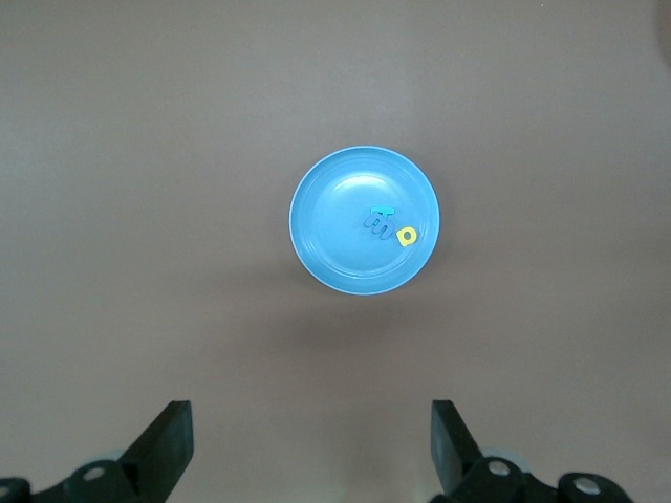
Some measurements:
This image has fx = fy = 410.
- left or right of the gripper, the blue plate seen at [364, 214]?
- Right
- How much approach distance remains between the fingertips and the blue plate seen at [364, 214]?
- 39.4 cm
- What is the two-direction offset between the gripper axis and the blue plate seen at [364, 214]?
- 4.4 cm right; 8.4 cm up
